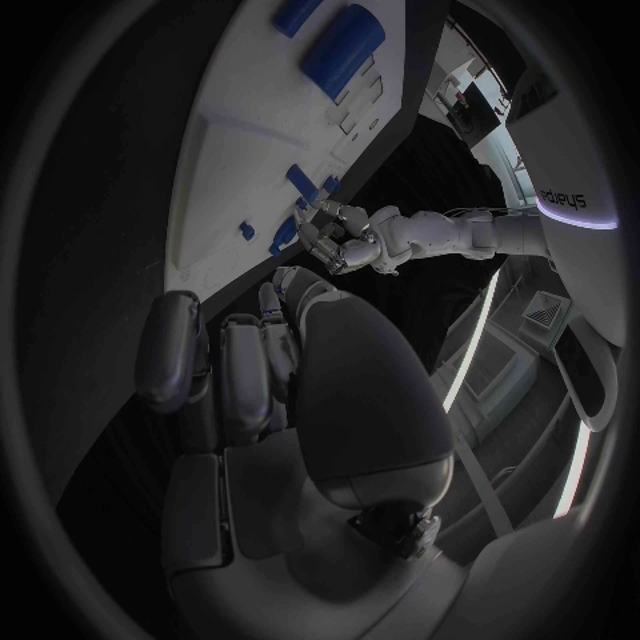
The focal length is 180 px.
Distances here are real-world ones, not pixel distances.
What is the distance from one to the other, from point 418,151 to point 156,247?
64.28 inches

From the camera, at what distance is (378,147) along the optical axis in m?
0.390

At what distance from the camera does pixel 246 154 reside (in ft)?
0.339

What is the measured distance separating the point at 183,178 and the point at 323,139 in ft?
0.577

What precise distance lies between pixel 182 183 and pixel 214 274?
0.489 ft

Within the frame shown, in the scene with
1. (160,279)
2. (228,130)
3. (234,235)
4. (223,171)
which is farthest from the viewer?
(234,235)

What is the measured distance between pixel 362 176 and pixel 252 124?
1.786 ft

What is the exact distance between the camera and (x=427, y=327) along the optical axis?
122.8 cm

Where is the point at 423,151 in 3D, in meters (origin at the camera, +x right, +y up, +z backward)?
(0.846, 1.052, -1.017)

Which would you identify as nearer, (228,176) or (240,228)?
(228,176)

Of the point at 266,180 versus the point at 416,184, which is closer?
the point at 266,180

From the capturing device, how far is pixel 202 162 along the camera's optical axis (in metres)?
0.077

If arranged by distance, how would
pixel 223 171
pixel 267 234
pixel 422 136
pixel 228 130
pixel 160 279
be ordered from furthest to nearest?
pixel 422 136
pixel 267 234
pixel 160 279
pixel 223 171
pixel 228 130

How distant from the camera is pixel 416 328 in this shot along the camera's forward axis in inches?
48.11

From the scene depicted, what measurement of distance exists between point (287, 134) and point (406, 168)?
4.554 feet

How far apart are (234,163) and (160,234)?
0.236 ft

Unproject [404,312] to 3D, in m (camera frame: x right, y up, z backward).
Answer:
(0.634, 0.038, -1.181)

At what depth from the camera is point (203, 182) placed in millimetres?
89

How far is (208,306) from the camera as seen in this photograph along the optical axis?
289mm

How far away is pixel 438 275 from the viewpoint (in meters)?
1.126

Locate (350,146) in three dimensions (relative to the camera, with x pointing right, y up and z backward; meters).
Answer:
(0.059, 0.235, -0.248)

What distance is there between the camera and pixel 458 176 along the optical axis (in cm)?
102.8

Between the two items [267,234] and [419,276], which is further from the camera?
[419,276]
